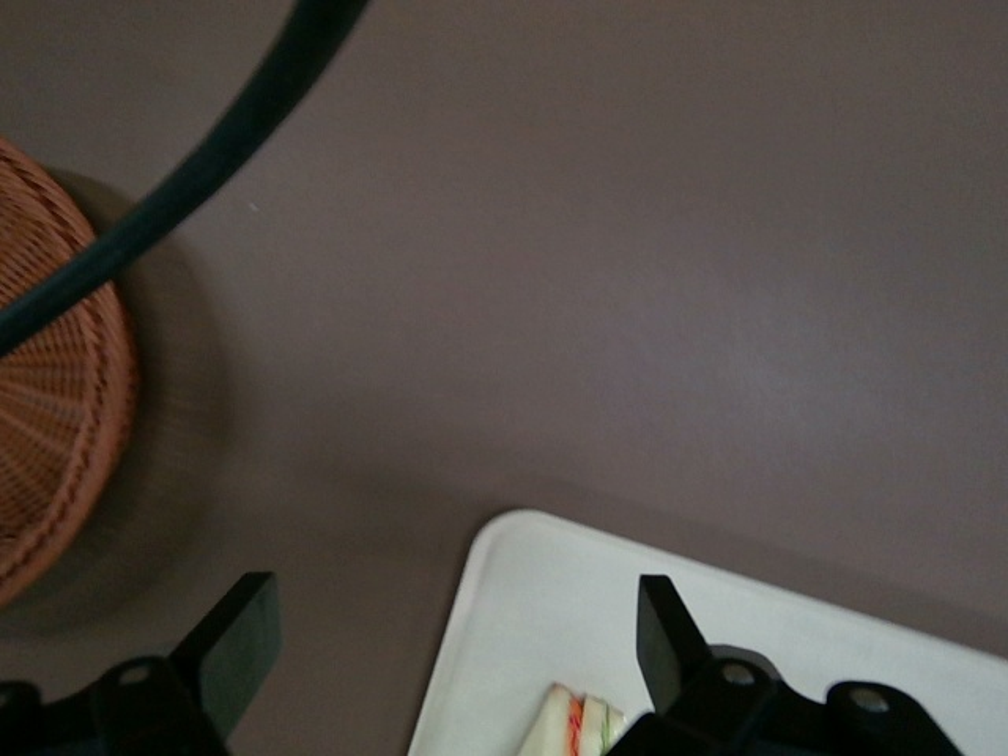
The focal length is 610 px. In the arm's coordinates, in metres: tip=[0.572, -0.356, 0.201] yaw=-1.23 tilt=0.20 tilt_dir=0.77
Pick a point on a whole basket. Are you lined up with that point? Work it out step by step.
Whole basket: pixel (68, 381)
Where the gripper would land: (514, 482)
Offset right in the picture ≈ -0.264 m
Offset up in the picture ≈ 0.061 m
Picture right, in the arm's axes = (cos(yaw), sin(yaw)) = (cos(-1.23), sin(-1.23)) = (0.334, -0.942)
Picture up, in the arm's axes = (-sin(yaw), cos(yaw)) = (0.942, 0.334)
Move = offset right × picture right + offset up × picture up = -0.264 × (0.334, -0.942) + 0.061 × (0.942, 0.334) = (-0.031, 0.269) m
Goal = tip + move = (0.572, -0.356) + (-0.031, 0.269) = (0.541, -0.087) m
Distance to move = √((-0.031)² + 0.269²) = 0.271 m
Lined up (within 0.02 m)? 0.271 ≥ 0.02, so no
